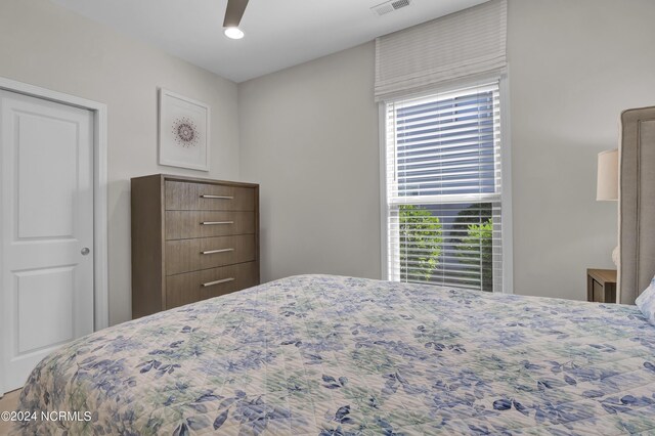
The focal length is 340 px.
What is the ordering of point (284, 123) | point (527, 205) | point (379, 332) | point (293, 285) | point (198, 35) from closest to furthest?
point (379, 332) → point (293, 285) → point (527, 205) → point (198, 35) → point (284, 123)

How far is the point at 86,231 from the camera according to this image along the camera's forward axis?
2631 millimetres

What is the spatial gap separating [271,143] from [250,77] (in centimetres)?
80

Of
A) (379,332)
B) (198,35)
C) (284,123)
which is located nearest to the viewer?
(379,332)

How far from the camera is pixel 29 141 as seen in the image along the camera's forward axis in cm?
230

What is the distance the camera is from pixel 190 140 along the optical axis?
335 cm

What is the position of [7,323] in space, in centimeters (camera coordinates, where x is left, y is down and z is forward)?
(208, 69, 220)

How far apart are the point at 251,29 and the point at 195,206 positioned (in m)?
1.52

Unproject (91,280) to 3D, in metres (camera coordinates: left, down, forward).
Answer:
(1.85, 0.49, 2.65)

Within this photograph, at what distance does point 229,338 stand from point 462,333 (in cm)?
73

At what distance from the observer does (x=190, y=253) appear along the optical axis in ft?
9.12

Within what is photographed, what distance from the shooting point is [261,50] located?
3145mm

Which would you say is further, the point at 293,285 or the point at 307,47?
the point at 307,47

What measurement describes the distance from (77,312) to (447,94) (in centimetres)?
332

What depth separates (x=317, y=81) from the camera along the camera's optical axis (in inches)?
130

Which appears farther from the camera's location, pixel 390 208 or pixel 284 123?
pixel 284 123

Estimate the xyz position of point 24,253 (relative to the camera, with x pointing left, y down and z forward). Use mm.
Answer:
(2042, 238, 2281)

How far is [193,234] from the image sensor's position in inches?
110

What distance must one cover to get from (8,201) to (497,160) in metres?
3.35

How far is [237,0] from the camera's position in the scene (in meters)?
1.47

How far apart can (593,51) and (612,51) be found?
0.10m

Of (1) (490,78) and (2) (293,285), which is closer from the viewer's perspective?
(2) (293,285)

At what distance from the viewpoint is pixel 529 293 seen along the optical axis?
237 centimetres
